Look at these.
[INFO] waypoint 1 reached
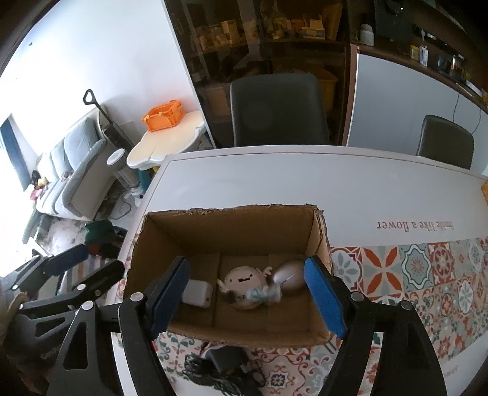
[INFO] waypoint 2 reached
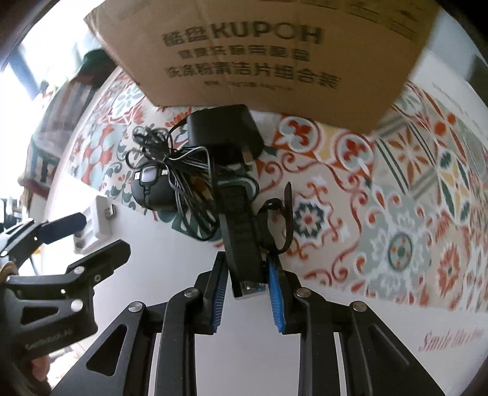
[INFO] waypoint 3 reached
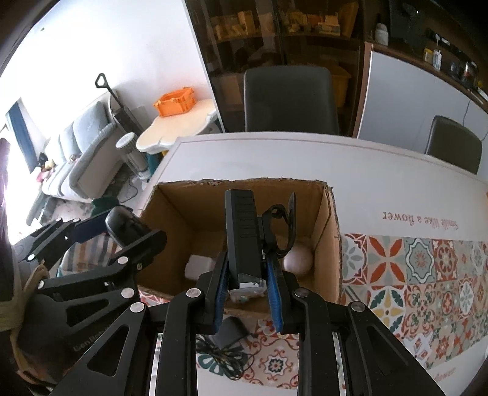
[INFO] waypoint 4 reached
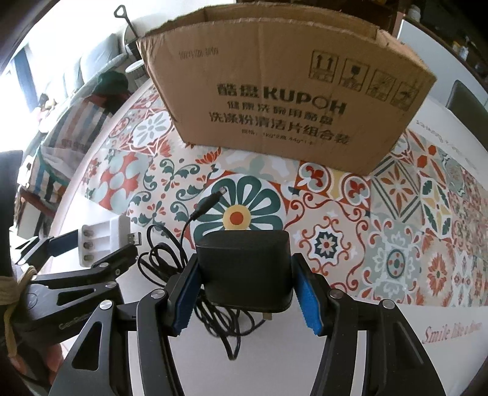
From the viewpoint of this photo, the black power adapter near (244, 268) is 94 millimeters away.
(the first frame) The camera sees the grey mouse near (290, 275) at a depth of 268 millimeters.
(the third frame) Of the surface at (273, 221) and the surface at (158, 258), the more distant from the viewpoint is the surface at (273, 221).
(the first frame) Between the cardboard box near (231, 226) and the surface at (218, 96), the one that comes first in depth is the cardboard box near (231, 226).
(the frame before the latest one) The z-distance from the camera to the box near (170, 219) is 280 millimeters.
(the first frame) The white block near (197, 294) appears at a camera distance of 271 millimeters.
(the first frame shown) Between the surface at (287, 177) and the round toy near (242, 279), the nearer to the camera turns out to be the round toy near (242, 279).
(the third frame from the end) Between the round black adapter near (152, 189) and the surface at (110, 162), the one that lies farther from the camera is the surface at (110, 162).
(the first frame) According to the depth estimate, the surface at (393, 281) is 249 millimeters from the camera.
